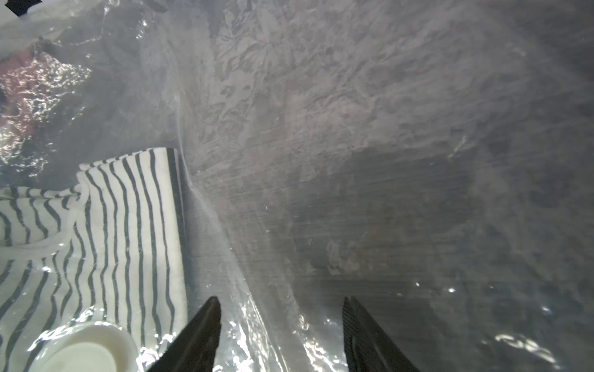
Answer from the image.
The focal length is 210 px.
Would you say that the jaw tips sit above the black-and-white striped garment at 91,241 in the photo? no
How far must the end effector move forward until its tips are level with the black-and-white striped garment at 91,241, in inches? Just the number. 3.4
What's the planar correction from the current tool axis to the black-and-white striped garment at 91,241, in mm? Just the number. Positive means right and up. (-182, -39)
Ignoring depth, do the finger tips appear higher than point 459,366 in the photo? yes
